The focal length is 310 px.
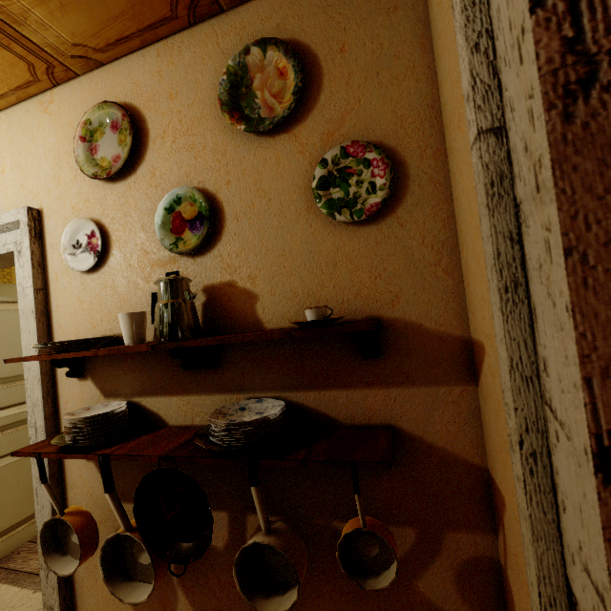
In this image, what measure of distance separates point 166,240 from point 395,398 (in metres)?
1.17

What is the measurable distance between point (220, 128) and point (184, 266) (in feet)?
2.04

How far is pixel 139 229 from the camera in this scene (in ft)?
4.75

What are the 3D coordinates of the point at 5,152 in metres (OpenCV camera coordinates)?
(-1.69, -0.86, 1.72)

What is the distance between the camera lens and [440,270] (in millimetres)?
1073

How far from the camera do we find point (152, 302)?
4.11ft

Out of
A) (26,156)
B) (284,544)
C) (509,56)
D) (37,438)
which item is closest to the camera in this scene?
(509,56)

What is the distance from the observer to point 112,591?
47.0 inches

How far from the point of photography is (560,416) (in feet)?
1.58

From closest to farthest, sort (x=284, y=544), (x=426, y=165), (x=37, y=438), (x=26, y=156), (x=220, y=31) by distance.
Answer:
(x=284, y=544) < (x=426, y=165) < (x=220, y=31) < (x=37, y=438) < (x=26, y=156)

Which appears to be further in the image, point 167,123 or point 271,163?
point 167,123

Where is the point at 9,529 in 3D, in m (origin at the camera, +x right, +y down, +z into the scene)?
(-2.29, 1.73, 2.36)

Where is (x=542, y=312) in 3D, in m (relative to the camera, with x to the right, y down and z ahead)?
(0.39, 0.01, 0.50)

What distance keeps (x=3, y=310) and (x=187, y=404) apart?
88.8 inches

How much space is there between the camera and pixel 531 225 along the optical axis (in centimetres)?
50

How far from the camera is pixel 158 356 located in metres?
1.42

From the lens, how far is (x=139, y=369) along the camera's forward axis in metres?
1.45

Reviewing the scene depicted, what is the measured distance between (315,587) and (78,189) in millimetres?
2111

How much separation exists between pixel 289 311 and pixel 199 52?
1.22 m

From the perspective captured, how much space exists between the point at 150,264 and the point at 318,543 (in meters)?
1.39

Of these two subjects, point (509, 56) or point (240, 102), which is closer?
point (509, 56)

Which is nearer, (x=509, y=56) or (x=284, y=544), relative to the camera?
(x=509, y=56)

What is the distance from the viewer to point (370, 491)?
44.9 inches
